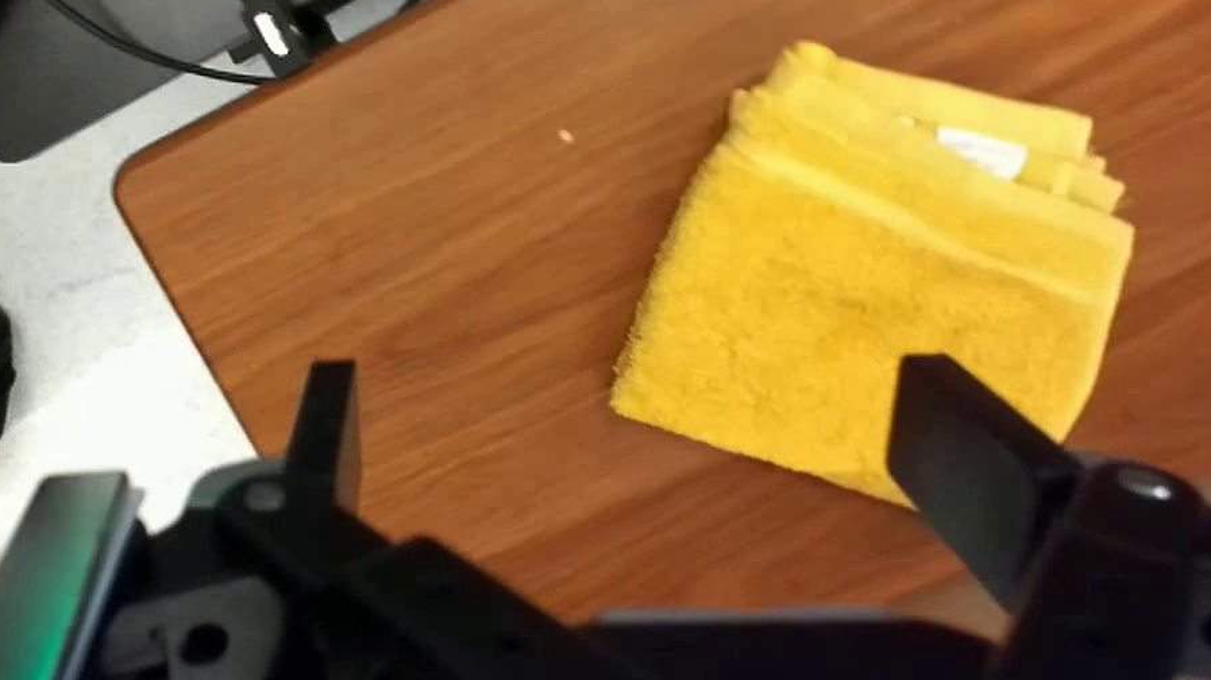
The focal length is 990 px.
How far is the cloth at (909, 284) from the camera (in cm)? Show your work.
Actual size ≈ 18.0 cm
Opposite edges: (678, 212), (1103, 345)
Apparent size = √((1103 − 678)² + (345 − 212)²) = 445 px
Depth = focal length × actual size ÷ apparent size = 990 × 18.0 ÷ 445 = 40.0 cm
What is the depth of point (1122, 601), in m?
0.090
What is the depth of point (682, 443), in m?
0.467
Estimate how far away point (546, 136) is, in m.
0.439
